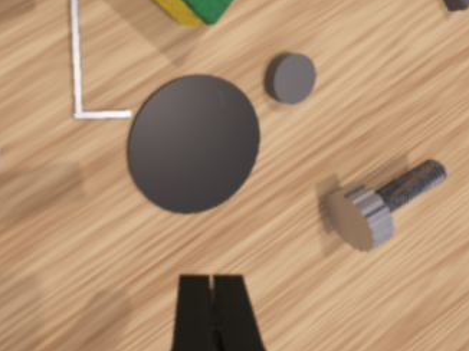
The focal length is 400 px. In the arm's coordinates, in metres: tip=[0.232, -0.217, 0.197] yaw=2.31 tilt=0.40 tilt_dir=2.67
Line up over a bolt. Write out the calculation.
Bolt: at (367, 209)
Spot straight below the gripper: (127, 186)
Error right in the picture ~ 0.152 m
Error up in the picture ~ -0.023 m
Picture right, in the arm's axes = (cos(yaw), sin(yaw)) = (cos(2.31), sin(2.31)) = (-0.674, 0.739)
Picture up, in the arm's axes = (-sin(yaw), cos(yaw)) = (-0.739, -0.674)
Move = error right * picture right + error up * picture up = 0.152 * (-0.674, 0.739) + (-0.023) * (-0.739, -0.674) = (-0.085, 0.128) m
New position = tip + move = (0.232, -0.217) + (-0.085, 0.128) = (0.147, -0.089) m
Length of the move = sqrt((-0.085)**2 + 0.128**2) = 0.154 m
Lined up before moving (within 0.02 m)? 0.154 >= 0.02, so no
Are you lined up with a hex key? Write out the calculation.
Hex key: at (76, 48)
Spot straight below the gripper: (127, 186)
Error right in the picture ~ -0.024 m
Error up in the picture ~ 0.080 m
Picture right, in the arm's axes = (cos(yaw), sin(yaw)) = (cos(2.31), sin(2.31)) = (-0.674, 0.739)
Picture up, in the arm's axes = (-sin(yaw), cos(yaw)) = (-0.739, -0.674)
Move = error right * picture right + error up * picture up = -0.024 * (-0.674, 0.739) + 0.080 * (-0.739, -0.674) = (-0.043, -0.072) m
New position = tip + move = (0.232, -0.217) + (-0.043, -0.072) = (0.189, -0.289) m
Length of the move = sqrt((-0.043)**2 + (-0.072)**2) = 0.084 m
Lined up (within 0.02 m)? 0.084 >= 0.02, so no
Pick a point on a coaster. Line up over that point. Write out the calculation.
Coaster: at (193, 144)
Spot straight below the gripper: (127, 186)
Error right in the picture ~ 0.041 m
Error up in the picture ~ 0.024 m
Picture right, in the arm's axes = (cos(yaw), sin(yaw)) = (cos(2.31), sin(2.31)) = (-0.674, 0.739)
Picture up, in the arm's axes = (-sin(yaw), cos(yaw)) = (-0.739, -0.674)
Move = error right * picture right + error up * picture up = 0.041 * (-0.674, 0.739) + 0.024 * (-0.739, -0.674) = (-0.045, 0.014) m
New position = tip + move = (0.232, -0.217) + (-0.045, 0.014) = (0.187, -0.203) m
Length of the move = sqrt((-0.045)**2 + 0.014**2) = 0.047 m
Lined up before moving (within 0.02 m)? 0.047 >= 0.02, so no
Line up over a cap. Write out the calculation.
Cap: at (289, 78)
Spot straight below the gripper: (127, 186)
Error right in the picture ~ 0.101 m
Error up in the picture ~ 0.061 m
Picture right, in the arm's axes = (cos(yaw), sin(yaw)) = (cos(2.31), sin(2.31)) = (-0.674, 0.739)
Picture up, in the arm's axes = (-sin(yaw), cos(yaw)) = (-0.739, -0.674)
Move = error right * picture right + error up * picture up = 0.101 * (-0.674, 0.739) + 0.061 * (-0.739, -0.674) = (-0.113, 0.034) m
New position = tip + move = (0.232, -0.217) + (-0.113, 0.034) = (0.119, -0.183) m
Length of the move = sqrt((-0.113)**2 + 0.034**2) = 0.118 m
Lined up before moving (within 0.02 m)? 0.118 >= 0.02, so no
